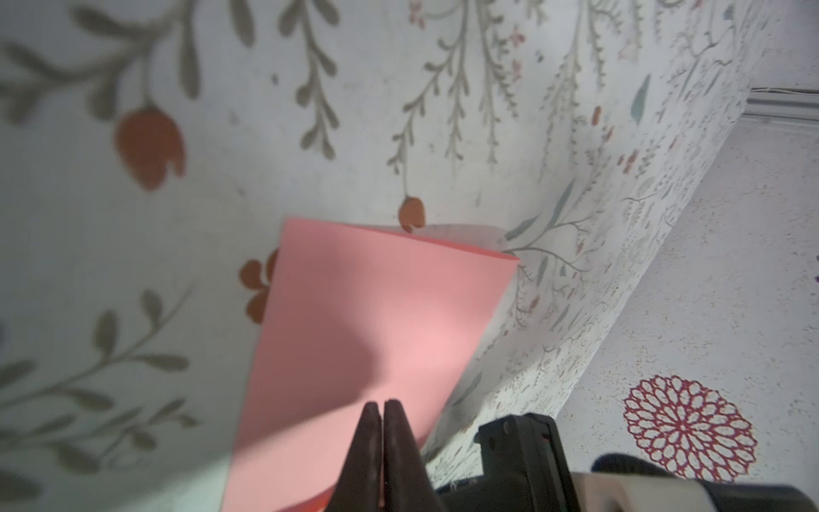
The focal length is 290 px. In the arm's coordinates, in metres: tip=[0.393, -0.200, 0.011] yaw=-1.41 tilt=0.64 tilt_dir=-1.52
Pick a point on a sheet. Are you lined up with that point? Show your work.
Sheet: pixel (363, 319)
Where the gripper would land if lowered straight down: (365, 394)
Gap right in the image: about -0.001 m
Gap up in the image: about 0.034 m
Image right, in the arm's axes = (cos(yaw), sin(yaw)) = (cos(-1.41), sin(-1.41)) = (0.160, -0.987)
Image up, in the arm's axes = (-sin(yaw), cos(yaw)) = (0.987, 0.160)
Move = gap right * image right + gap up * image up = -0.001 * (0.160, -0.987) + 0.034 * (0.987, 0.160) = (0.033, 0.006) m
New position = tip + move = (0.393, -0.200) + (0.033, 0.006) = (0.426, -0.194) m
Length of the move = sqrt(0.033^2 + 0.006^2) = 0.034 m
Lined up (within 0.02 m)? 0.034 >= 0.02, so no
